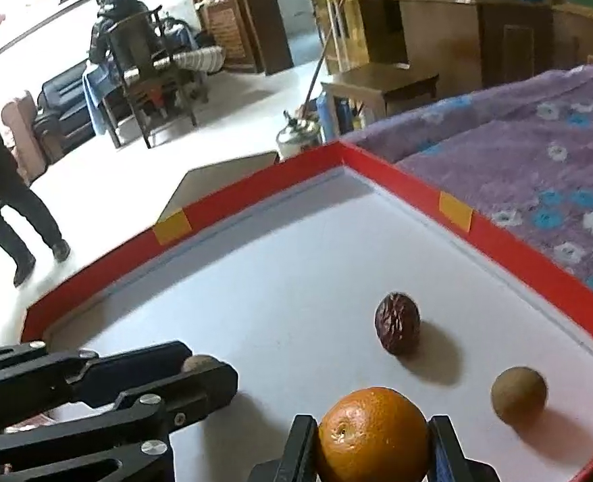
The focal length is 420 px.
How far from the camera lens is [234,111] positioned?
300.3cm

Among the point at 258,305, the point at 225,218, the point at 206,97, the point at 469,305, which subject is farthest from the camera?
the point at 206,97

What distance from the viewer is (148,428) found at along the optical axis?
10.7cm

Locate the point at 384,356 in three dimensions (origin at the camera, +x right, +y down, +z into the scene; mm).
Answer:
(37, 49, 169)

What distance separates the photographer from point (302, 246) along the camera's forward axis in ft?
0.818

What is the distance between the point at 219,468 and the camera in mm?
148

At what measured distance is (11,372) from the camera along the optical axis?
0.395 ft

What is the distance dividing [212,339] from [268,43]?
377.0 centimetres

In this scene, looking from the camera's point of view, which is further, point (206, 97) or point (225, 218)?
point (206, 97)

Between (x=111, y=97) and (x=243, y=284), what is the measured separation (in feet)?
11.504

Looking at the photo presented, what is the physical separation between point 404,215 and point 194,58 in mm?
3119

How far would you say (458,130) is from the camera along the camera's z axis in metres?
0.330

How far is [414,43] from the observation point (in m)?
1.518

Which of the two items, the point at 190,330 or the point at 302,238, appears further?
the point at 302,238

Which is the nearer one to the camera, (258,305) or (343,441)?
(343,441)

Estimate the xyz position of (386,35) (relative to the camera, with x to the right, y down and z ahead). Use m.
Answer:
(0.404, -1.063, 1.905)

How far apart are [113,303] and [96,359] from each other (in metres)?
0.130

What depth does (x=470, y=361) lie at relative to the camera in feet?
0.510

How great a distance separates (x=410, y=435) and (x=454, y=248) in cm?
14.0

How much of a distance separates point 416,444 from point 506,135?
297 mm

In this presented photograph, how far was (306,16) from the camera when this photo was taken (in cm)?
379.7

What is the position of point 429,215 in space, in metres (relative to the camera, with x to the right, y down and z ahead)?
(0.076, -0.016, 0.232)

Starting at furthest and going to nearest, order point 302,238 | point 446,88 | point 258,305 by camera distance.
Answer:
point 446,88 → point 302,238 → point 258,305
